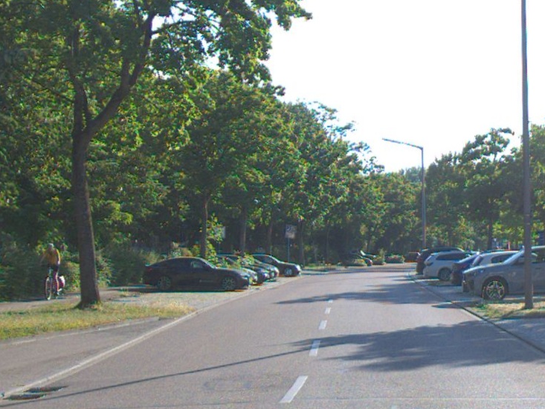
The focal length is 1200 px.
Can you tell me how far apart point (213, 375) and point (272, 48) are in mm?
19276

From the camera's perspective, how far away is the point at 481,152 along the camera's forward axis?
52.3 m

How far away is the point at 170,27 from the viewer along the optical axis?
104 ft

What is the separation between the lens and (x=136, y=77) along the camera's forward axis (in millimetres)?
34292

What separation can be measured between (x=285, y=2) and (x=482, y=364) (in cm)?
1631

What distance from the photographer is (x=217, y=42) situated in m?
32.0

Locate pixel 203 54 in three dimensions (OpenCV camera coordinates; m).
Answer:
(-1.76, -3.69, 31.59)

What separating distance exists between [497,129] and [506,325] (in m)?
28.7

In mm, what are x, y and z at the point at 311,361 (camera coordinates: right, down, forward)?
(581, 2255, 18143)

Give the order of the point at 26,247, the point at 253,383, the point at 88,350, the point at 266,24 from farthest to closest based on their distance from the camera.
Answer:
1. the point at 26,247
2. the point at 266,24
3. the point at 88,350
4. the point at 253,383

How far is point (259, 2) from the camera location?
104 ft

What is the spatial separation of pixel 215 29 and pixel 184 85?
3.93 m

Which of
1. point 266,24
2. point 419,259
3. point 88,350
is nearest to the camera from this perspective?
point 88,350

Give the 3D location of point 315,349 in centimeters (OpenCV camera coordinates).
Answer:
(73, 233, 2030)

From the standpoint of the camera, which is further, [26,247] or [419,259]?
[419,259]

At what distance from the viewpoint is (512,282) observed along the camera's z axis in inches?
1396

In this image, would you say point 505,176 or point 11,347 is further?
point 505,176

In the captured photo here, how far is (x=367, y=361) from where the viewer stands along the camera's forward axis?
59.2 ft

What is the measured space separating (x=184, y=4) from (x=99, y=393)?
2019 centimetres

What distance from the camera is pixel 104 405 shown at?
13935 mm

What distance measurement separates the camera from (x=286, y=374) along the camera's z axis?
53.7 ft

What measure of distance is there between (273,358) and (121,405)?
18.2 feet

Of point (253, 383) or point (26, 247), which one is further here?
point (26, 247)
